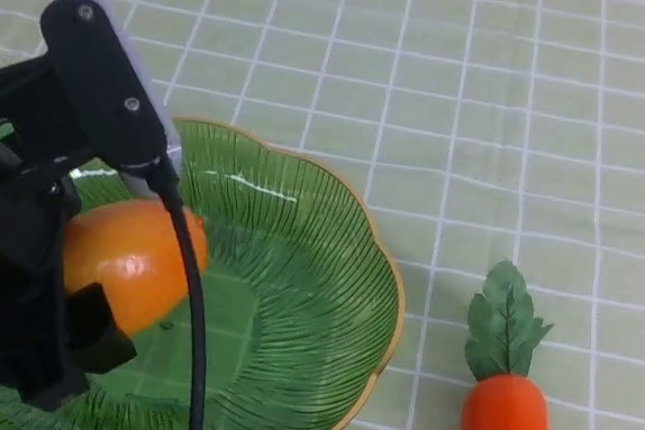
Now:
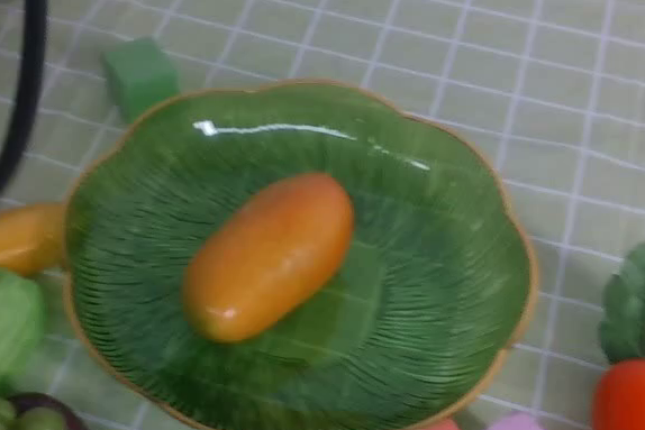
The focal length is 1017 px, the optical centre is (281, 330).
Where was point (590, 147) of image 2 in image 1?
[453, 171]
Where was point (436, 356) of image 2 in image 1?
[310, 385]
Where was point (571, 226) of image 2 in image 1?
[437, 248]
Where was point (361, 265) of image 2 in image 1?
[232, 300]
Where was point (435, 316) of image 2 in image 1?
[308, 346]
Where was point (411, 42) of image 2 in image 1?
[275, 75]
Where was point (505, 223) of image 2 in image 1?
[370, 250]
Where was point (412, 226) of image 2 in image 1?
[282, 258]
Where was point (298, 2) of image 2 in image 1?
[160, 42]
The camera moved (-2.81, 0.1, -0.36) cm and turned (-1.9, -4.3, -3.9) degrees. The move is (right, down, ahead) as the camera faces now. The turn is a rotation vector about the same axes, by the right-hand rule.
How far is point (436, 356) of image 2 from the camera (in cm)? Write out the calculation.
Match in image 1: (310, 385)
Lens distortion: small
Corrected for the turn = (310, 385) rotated by (1.9, 4.3, 3.9) degrees = (384, 356)
Disparity in x = 384 - 436 = -52 px
Pixels from centre = 384 - 281 = 103 px
Depth = (focal length × move right - pixels from centre × move ahead) / disparity = (1017 × (-2.81) - 103 × (-0.36)) / (-52) = (-2857.77 - (-37.08)) / (-52) = -2820.69 / (-52) = 54.2 cm
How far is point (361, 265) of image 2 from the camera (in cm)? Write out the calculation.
Match in image 1: (232, 300)
Lens distortion: small
Corrected for the turn = (232, 300) rotated by (1.9, 4.3, 3.9) degrees = (312, 266)
Disparity in x = 312 - 361 = -49 px
Pixels from centre = 312 - 281 = 31 px
Depth = (focal length × move right - pixels from centre × move ahead) / disparity = (1017 × (-2.81) - 31 × (-0.36)) / (-49) = (-2857.77 - (-11.16)) / (-49) = -2846.61 / (-49) = 58.1 cm
